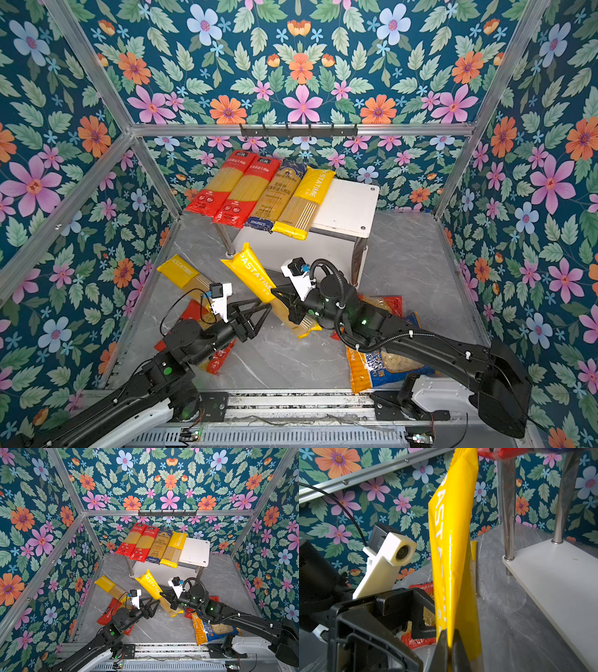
1. distance camera the shelf at (571, 589)
(Unit: m)
0.309 meters
2. Which object has the greater depth, the spot at pixel (377, 485) or the spot at pixel (426, 647)?
The spot at pixel (377, 485)
3. The spot at pixel (547, 532) vs the spot at pixel (494, 587), which is nearer the lens?
The spot at pixel (494, 587)
